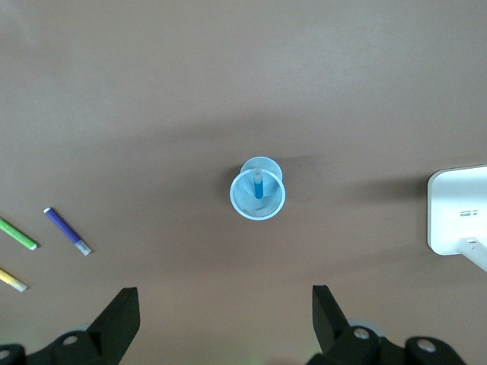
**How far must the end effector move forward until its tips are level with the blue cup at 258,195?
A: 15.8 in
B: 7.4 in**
A

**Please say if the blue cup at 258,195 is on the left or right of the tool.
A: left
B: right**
B

